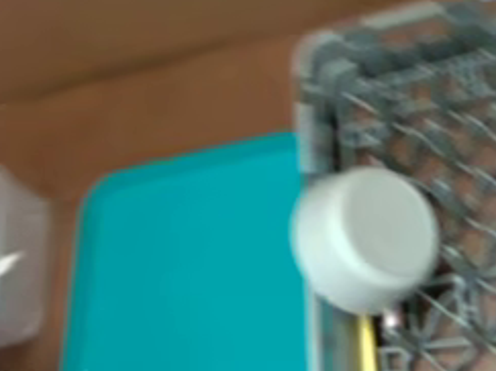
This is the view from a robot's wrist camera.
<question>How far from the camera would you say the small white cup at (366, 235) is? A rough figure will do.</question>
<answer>about 49 cm</answer>
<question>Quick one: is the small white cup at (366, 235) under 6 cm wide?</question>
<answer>no</answer>
